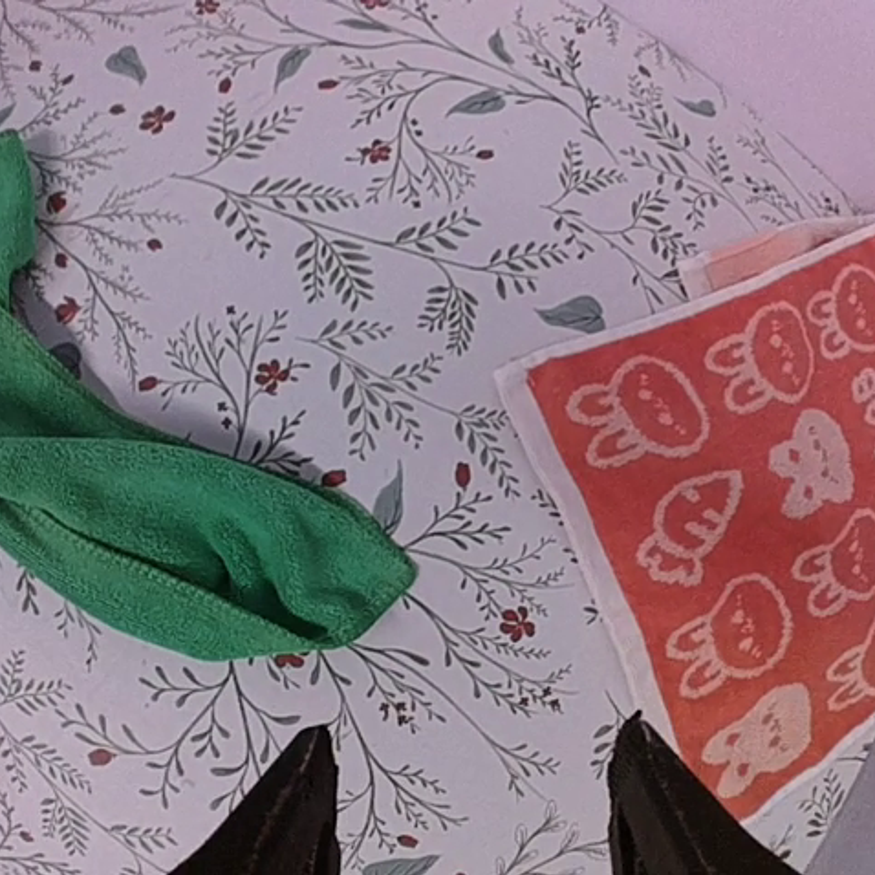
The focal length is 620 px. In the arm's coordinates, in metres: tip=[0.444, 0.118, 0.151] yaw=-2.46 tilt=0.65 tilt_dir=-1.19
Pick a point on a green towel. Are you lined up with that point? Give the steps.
Green towel: pixel (209, 557)
Where the gripper would land if it went straight down: (391, 636)
Offset right in the image ≈ -0.068 m
Offset up in the image ≈ 0.031 m
Image right, in the arm's axes = (cos(yaw), sin(yaw)) = (cos(-2.46), sin(-2.46)) = (-0.777, -0.630)
Image up, in the arm's axes = (-sin(yaw), cos(yaw)) = (0.630, -0.777)
Move = offset right × image right + offset up × image up = -0.068 × (-0.777, -0.630) + 0.031 × (0.630, -0.777) = (0.072, 0.019) m
Goal = tip + move = (0.444, 0.118) + (0.072, 0.019) = (0.516, 0.137) m
Length of the move = √(0.072² + 0.019²) = 0.074 m
Lined up (within 0.02 m)? 0.074 ≥ 0.02, so no
